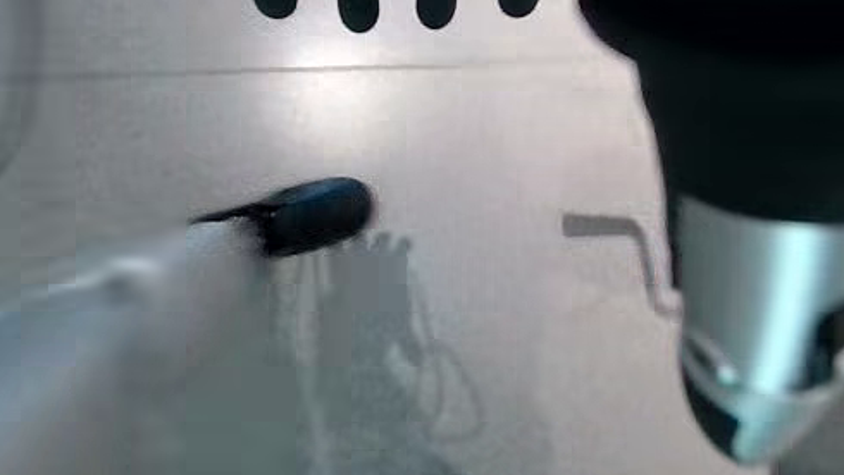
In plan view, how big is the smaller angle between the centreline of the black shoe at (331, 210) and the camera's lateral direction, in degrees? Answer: 14°
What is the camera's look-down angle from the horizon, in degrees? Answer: 85°
